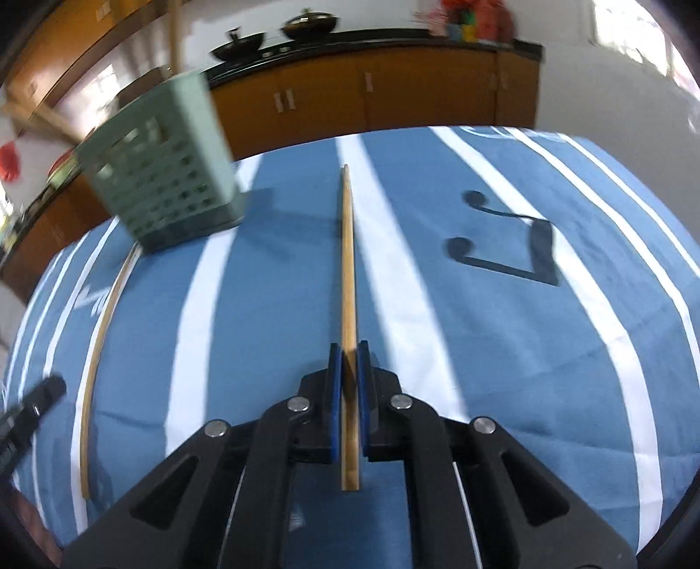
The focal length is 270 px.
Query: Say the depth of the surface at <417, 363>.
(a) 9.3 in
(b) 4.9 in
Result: (b) 4.9 in
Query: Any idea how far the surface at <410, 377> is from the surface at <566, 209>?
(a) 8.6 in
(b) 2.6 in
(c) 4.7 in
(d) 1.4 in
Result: (a) 8.6 in
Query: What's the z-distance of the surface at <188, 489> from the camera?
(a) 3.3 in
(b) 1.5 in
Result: (b) 1.5 in
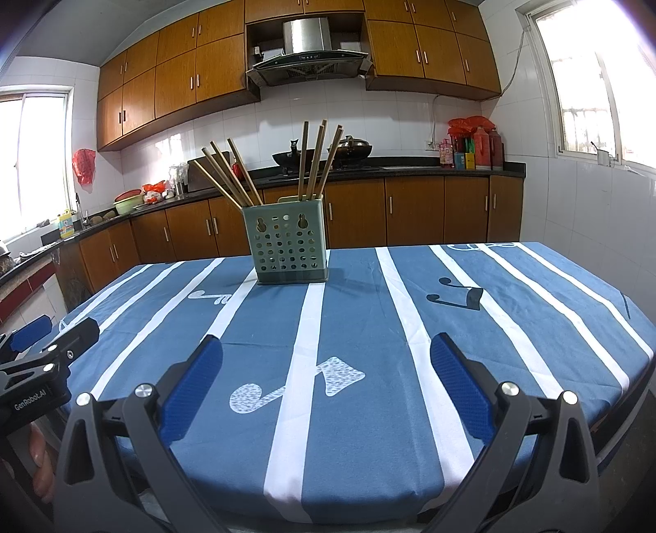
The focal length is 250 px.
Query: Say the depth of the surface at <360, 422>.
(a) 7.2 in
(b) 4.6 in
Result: (a) 7.2 in
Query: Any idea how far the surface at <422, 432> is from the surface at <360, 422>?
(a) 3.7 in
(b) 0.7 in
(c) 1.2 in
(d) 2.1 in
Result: (d) 2.1 in
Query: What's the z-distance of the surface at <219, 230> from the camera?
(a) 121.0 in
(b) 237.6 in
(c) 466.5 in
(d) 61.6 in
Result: (d) 61.6 in
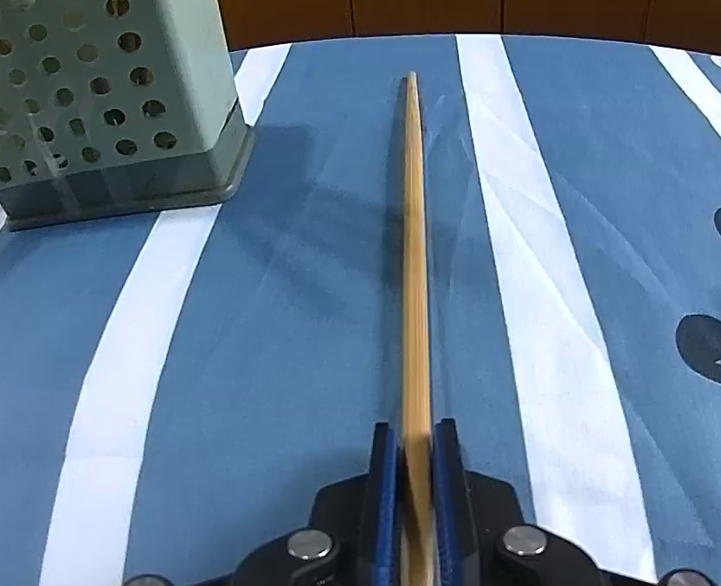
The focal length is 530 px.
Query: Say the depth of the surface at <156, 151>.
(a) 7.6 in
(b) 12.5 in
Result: (a) 7.6 in
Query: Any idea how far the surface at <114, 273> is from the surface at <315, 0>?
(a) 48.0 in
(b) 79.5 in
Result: (a) 48.0 in
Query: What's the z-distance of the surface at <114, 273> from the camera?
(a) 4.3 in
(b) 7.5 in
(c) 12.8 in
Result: (b) 7.5 in
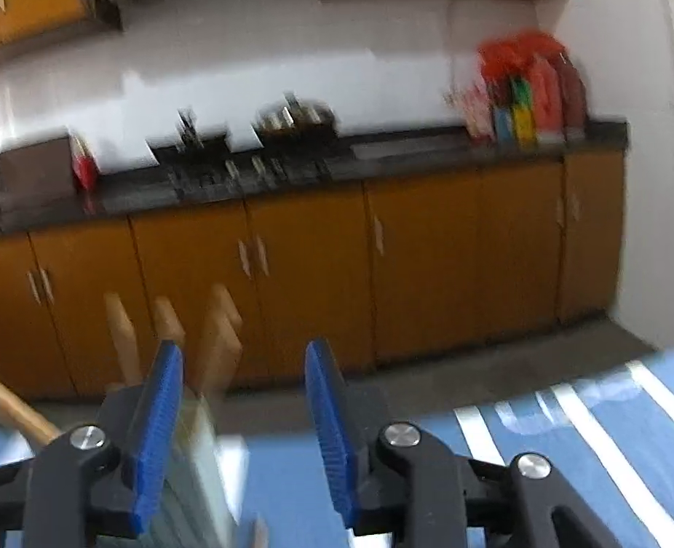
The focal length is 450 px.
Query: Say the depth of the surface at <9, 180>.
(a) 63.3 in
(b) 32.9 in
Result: (a) 63.3 in
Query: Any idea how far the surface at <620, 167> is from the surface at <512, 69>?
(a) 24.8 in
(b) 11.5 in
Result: (a) 24.8 in
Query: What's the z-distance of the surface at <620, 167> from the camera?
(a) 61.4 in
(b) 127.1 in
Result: (a) 61.4 in
